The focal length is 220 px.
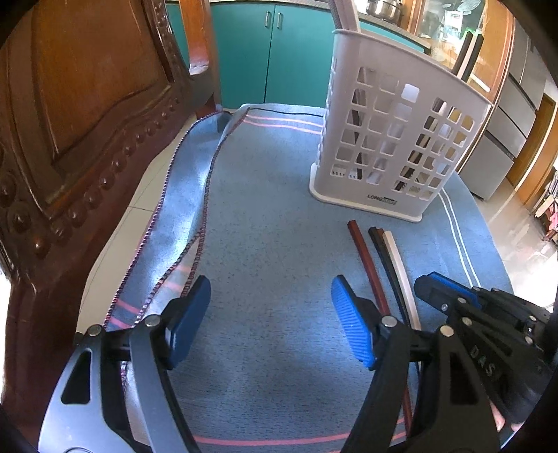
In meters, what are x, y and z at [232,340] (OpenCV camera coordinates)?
(-0.022, 0.067, 0.110)

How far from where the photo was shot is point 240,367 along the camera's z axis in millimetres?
100

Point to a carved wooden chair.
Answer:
[70,122]

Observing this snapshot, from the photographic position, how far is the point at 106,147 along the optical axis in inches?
3.26

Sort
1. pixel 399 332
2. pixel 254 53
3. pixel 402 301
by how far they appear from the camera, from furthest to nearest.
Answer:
pixel 254 53, pixel 402 301, pixel 399 332

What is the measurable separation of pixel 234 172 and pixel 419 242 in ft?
0.626

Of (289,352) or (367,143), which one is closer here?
(289,352)

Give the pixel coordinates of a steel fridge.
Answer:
(509,139)

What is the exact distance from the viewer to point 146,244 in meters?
0.144

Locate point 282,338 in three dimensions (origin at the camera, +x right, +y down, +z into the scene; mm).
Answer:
(8, 69, 116)

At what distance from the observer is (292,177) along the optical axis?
20.6cm

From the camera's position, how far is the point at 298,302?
5.19 inches

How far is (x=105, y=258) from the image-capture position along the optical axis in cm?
55.2

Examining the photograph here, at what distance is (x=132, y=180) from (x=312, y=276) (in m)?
0.133

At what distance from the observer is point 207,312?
117mm

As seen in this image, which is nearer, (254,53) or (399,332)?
(399,332)

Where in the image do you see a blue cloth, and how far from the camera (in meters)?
(279,216), 0.174 meters

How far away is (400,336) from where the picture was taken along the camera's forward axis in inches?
2.39

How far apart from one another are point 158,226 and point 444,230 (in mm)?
287

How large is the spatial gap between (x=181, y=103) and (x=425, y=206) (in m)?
0.249
